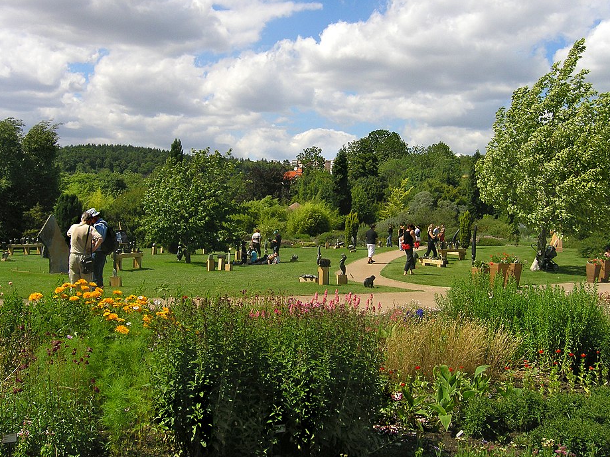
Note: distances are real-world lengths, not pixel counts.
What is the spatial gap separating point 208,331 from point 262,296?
739cm

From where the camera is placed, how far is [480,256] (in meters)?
26.9

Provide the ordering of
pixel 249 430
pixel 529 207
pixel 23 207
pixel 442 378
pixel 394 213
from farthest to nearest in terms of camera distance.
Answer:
pixel 394 213, pixel 23 207, pixel 529 207, pixel 442 378, pixel 249 430

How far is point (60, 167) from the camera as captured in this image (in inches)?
1893

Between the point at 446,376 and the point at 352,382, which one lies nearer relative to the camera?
the point at 352,382

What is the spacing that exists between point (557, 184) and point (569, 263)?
5833mm

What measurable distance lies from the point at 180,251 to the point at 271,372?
22484 mm

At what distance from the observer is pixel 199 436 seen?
399 cm

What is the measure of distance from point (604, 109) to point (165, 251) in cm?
2279

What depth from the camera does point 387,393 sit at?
16.7 ft

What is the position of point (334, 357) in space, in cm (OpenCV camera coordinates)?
(20, 89, 413)

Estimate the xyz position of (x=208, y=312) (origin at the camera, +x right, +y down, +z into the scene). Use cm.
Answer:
(-66, 57, 412)

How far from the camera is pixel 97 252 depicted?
10.7 m

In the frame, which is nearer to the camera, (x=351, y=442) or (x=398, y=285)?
(x=351, y=442)

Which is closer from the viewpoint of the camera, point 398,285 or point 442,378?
point 442,378

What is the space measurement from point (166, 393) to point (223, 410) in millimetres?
391

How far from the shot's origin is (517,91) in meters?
21.4

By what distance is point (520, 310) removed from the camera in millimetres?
7227

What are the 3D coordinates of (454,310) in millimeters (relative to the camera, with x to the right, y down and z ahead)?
(1935, 1066, 7777)

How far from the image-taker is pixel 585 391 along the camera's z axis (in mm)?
6103

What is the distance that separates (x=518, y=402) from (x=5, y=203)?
141 ft

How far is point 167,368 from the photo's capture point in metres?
3.94

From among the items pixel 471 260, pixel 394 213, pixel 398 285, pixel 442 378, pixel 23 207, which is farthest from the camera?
pixel 394 213
